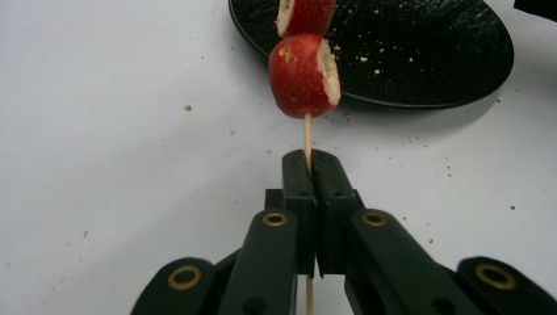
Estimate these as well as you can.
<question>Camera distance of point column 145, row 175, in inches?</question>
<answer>The camera sees point column 145, row 175 at a depth of 5.6 inches.</answer>
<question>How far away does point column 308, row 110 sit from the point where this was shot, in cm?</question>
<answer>Point column 308, row 110 sits 8.9 centimeters from the camera.</answer>
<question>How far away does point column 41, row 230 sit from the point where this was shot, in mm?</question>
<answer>Point column 41, row 230 appears at a camera distance of 123 millimeters.</answer>
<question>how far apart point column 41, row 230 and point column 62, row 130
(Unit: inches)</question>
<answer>The straight-line distance between point column 41, row 230 and point column 62, row 130 is 2.2 inches.</answer>
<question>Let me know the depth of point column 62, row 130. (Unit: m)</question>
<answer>In this image, the depth of point column 62, row 130 is roughly 0.152 meters.</answer>
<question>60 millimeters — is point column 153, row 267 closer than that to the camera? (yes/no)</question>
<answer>No.</answer>
